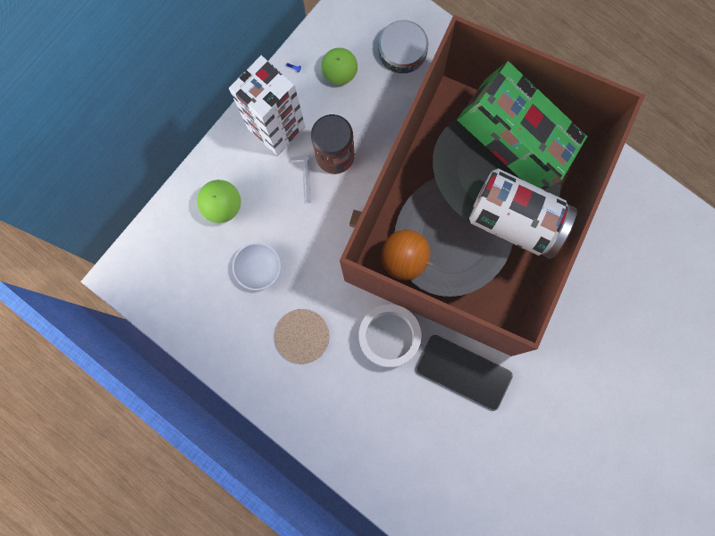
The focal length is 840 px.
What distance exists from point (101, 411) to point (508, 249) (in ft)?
3.792

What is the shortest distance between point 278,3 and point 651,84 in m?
0.944

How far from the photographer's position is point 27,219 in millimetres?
1532

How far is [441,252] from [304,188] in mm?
263

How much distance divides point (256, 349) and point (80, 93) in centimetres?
51.9

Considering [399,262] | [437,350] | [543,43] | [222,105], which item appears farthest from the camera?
[543,43]

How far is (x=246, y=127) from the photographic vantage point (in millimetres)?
1437

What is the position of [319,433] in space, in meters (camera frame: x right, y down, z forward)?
(-0.061, 0.268, 1.358)

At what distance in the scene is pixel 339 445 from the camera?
4.446 ft

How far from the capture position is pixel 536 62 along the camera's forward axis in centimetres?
124.2

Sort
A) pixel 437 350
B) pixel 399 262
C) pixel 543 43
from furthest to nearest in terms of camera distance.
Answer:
pixel 543 43 > pixel 437 350 > pixel 399 262

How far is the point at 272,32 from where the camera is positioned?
1920 mm

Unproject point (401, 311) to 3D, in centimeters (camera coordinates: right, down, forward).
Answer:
(7.0, 6.9, 133.7)

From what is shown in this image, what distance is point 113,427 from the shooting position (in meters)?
1.981

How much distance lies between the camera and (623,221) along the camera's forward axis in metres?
1.401

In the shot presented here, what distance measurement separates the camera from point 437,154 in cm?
127.6

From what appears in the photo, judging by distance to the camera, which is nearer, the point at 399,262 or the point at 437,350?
the point at 399,262

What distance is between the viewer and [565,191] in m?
1.408

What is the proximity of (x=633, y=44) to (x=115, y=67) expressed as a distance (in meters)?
1.304

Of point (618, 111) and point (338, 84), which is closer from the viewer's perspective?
point (618, 111)

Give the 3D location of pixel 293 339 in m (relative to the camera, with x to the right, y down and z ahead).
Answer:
(-0.105, 0.117, 1.378)

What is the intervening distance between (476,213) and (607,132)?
33.2 centimetres
